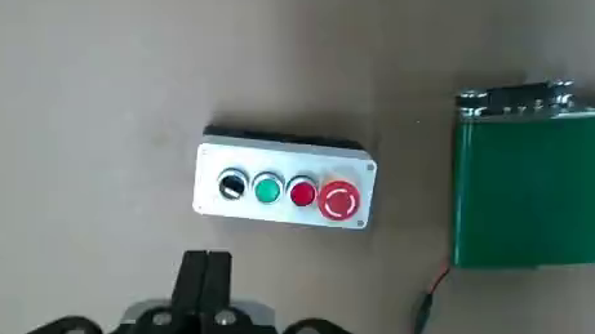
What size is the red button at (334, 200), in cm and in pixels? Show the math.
Real span: about 3.8 cm
Opposite edges: (318, 200), (359, 200)
Span in pixels = 359 - 318 = 41 px
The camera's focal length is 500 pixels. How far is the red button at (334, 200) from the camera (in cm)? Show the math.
Depth = focal length * real span / span in pixels = 500 * 3.8 / 41 = 46.3 cm
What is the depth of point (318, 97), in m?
0.53
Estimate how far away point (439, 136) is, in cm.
53.4
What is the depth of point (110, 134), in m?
0.54
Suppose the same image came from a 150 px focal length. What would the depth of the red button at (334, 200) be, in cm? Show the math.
Depth = focal length * real span / span in pixels = 150 * 3.8 / 41 = 13.9 cm
